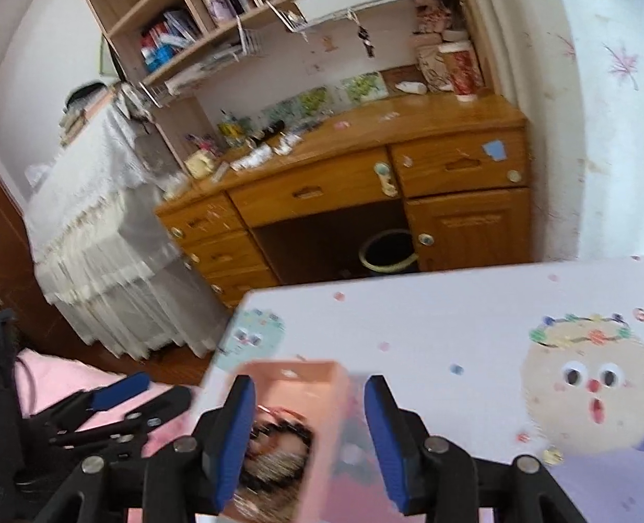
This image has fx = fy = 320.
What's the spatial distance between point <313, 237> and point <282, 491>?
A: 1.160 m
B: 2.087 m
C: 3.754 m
A
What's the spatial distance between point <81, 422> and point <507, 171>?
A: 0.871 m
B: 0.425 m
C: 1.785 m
A
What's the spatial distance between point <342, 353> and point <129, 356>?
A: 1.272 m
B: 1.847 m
B
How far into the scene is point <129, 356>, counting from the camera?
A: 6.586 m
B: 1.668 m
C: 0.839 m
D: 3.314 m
B
